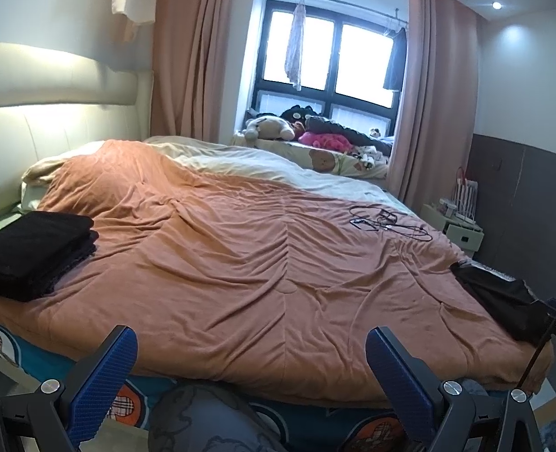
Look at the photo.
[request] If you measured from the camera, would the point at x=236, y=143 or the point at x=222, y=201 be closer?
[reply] the point at x=222, y=201
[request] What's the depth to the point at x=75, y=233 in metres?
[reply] 0.47m
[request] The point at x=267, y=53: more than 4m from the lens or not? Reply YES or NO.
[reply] NO
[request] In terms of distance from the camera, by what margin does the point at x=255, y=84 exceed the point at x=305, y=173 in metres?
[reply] 0.91m
